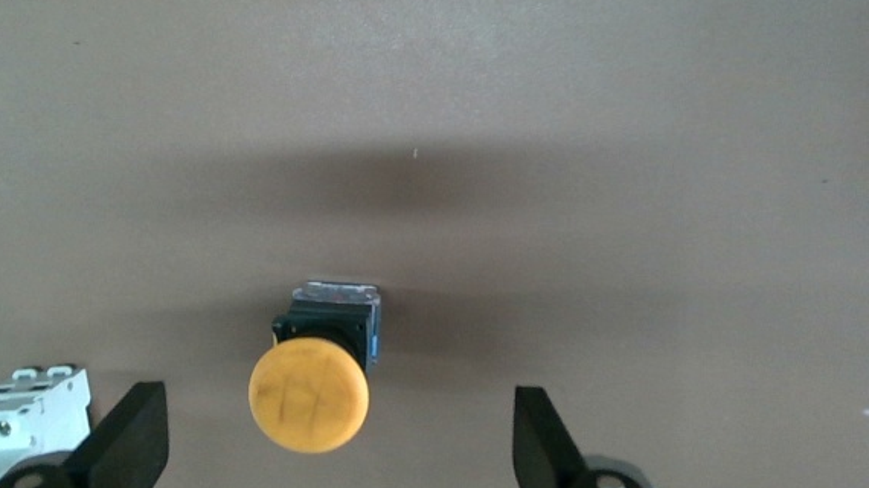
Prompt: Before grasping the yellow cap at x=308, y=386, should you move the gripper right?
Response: No

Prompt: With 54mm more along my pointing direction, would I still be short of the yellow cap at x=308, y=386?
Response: No

